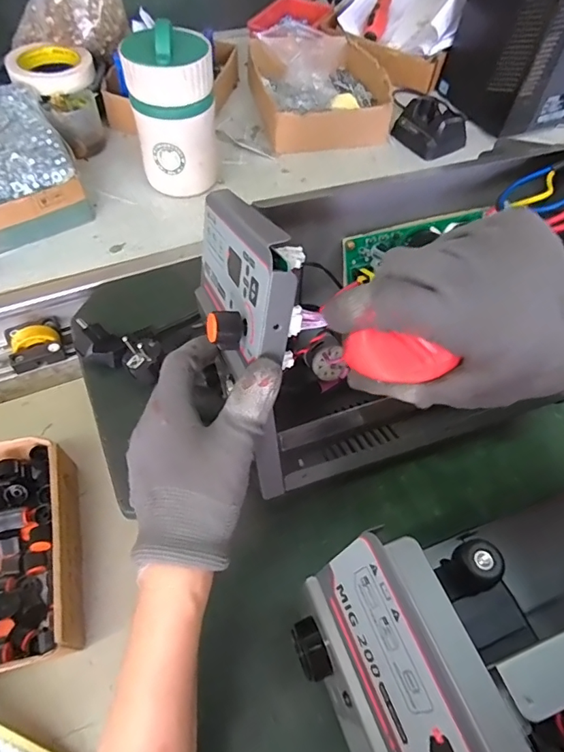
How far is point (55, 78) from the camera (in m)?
0.611
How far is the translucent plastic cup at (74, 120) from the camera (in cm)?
62.1
